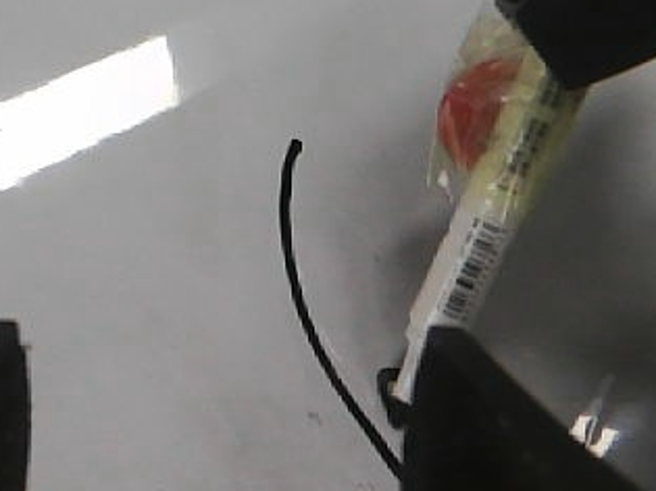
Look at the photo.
Q1. Give the depth of point (x=157, y=254) relative to the camera. I need it in mm.
A1. 255 millimeters.

Q2. please estimate depth for point (x=230, y=229)
I need it in mm.
A2. 265 millimeters.

Q3. Depth of point (x=38, y=456) from the viewer in mm?
A3. 228 millimeters.

